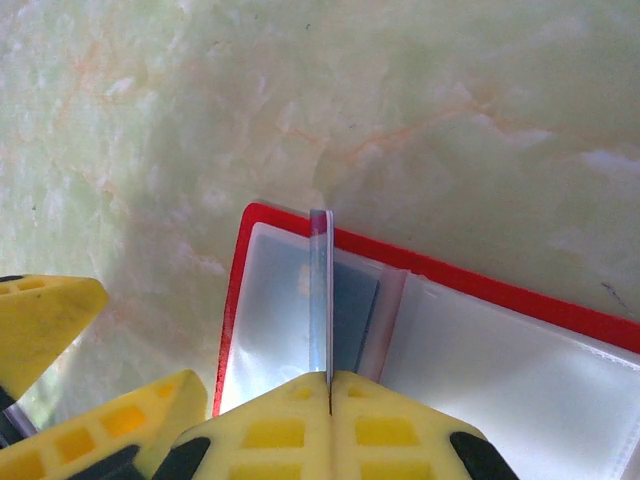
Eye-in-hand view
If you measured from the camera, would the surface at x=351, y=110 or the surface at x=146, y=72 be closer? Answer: surface at x=351, y=110
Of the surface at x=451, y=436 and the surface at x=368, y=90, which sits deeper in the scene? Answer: surface at x=368, y=90
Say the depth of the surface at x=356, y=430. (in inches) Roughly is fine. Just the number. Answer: 3
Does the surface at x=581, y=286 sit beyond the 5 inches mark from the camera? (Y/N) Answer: N
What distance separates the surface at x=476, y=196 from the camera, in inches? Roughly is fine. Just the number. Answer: 4
